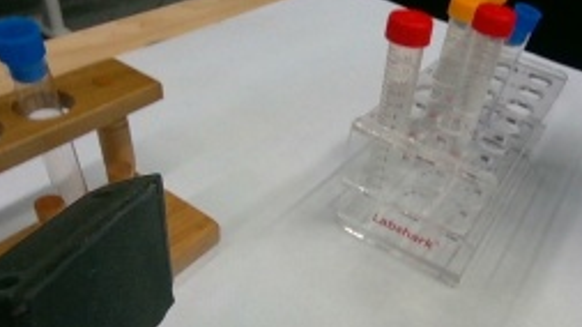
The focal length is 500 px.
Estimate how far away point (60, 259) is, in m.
0.060
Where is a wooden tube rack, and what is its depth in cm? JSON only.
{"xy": [106, 90], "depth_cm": 21.8}
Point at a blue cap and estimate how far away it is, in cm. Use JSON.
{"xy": [14, 35], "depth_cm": 17.4}
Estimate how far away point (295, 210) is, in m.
0.302
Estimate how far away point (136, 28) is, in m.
0.501
